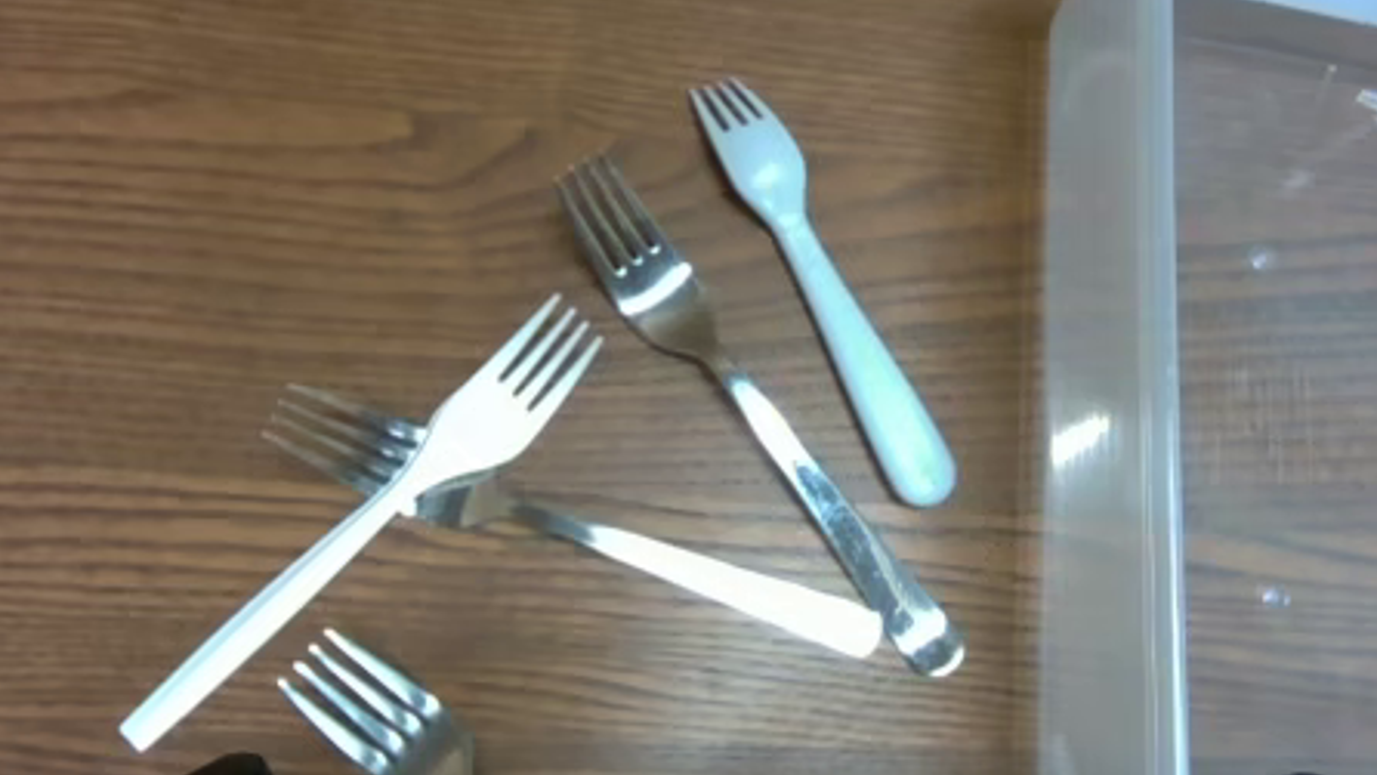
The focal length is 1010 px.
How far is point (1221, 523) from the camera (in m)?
0.332
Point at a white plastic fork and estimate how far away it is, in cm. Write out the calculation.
Location: (761, 159)
Edge pixels: (719, 80), (940, 498)
Apparent span = √((940 - 719)² + (498 - 80)²) = 473 px
Actual span ≈ 15.8 cm
Depth = focal length × actual span / apparent span = 1010 × 15.8 / 473 = 33.7 cm
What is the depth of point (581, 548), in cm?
30.0
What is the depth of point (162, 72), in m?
0.316
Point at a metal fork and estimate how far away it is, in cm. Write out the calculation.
Location: (643, 273)
Edge pixels: (569, 175), (950, 673)
Apparent span = √((950 - 569)² + (673 - 175)²) = 627 px
Actual span ≈ 19.9 cm
Depth = focal length × actual span / apparent span = 1010 × 19.9 / 627 = 32.1 cm
